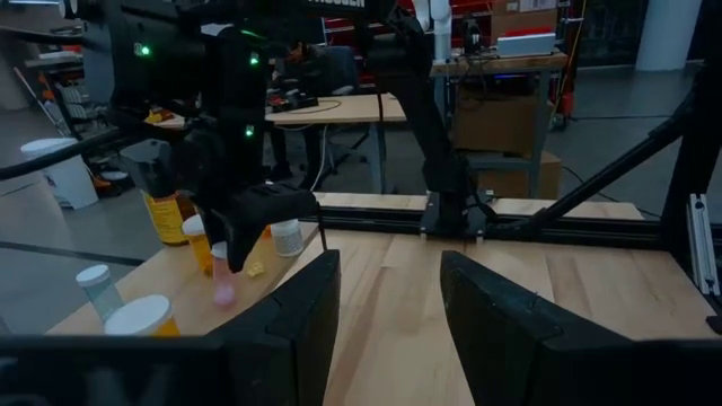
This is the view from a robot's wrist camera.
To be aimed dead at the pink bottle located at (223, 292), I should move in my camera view down.
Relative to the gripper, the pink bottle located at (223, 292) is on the left.
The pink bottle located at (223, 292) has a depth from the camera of 379 millimeters.
